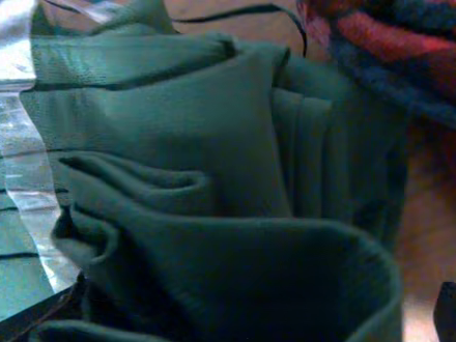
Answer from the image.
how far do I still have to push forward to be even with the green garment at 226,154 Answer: The green garment at 226,154 is 13 millimeters ahead.
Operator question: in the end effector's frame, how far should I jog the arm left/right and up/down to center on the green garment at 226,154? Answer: Move 11 millimeters left and 41 millimeters up.
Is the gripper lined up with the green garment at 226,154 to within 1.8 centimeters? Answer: Nope.
